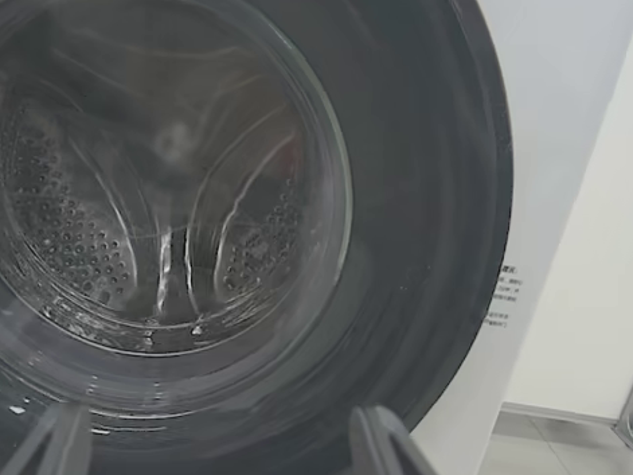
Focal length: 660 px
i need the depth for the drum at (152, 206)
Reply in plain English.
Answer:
The estimated depth of the drum at (152, 206) from the camera is 46.0 centimeters.
